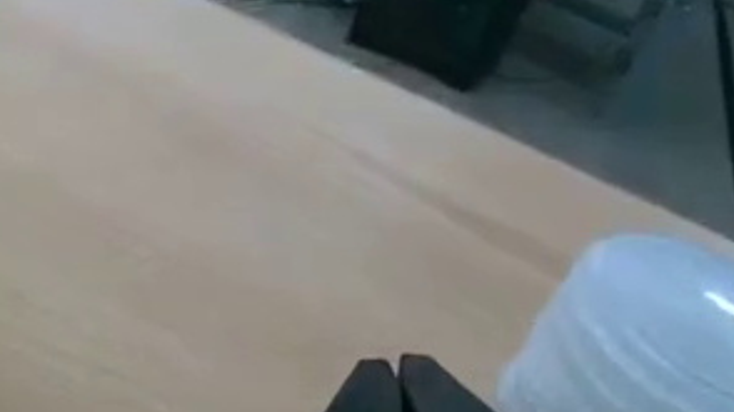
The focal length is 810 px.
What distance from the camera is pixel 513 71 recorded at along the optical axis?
273.3 cm

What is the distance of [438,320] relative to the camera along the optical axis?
0.592 ft

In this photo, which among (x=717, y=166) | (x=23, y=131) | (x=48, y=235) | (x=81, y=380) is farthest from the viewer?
(x=717, y=166)

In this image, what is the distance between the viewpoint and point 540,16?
2988 millimetres

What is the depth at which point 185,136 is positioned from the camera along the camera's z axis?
0.678 feet

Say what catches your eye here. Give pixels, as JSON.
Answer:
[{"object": "white lids", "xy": [697, 390]}]

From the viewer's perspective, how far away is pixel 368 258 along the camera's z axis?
190 millimetres

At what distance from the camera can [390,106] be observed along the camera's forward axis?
0.831ft

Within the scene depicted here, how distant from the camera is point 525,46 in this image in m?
2.92

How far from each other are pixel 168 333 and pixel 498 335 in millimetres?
74

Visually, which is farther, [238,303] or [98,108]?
[98,108]

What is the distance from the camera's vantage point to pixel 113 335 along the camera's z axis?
14.7 centimetres

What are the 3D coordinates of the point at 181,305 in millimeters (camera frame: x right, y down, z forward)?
(-37, 20, 159)

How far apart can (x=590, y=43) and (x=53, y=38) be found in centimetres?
293.7

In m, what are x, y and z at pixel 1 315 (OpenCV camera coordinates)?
(-0.067, 0.020, 0.142)

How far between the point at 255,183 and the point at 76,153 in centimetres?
4.3

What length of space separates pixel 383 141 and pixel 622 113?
2637mm
